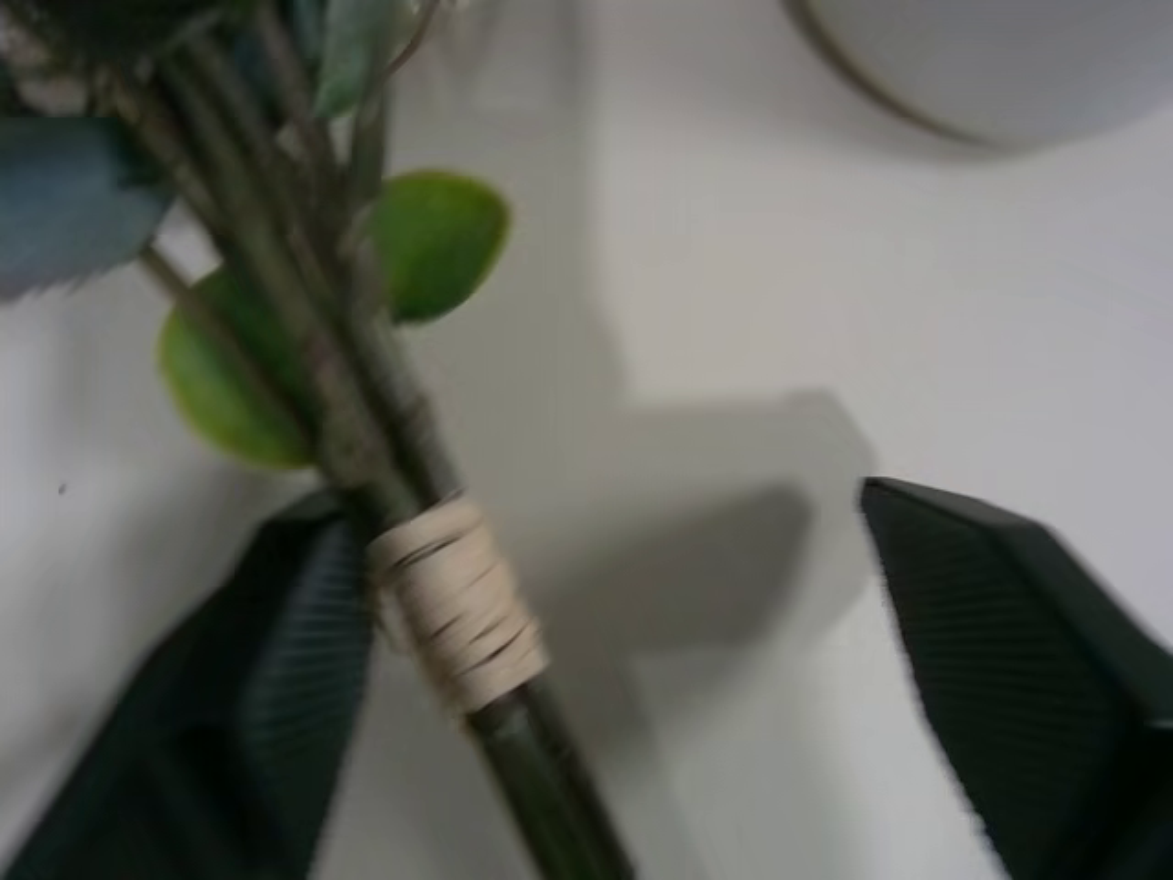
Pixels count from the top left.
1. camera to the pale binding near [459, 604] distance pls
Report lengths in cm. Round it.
8
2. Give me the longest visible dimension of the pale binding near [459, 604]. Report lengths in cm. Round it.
2
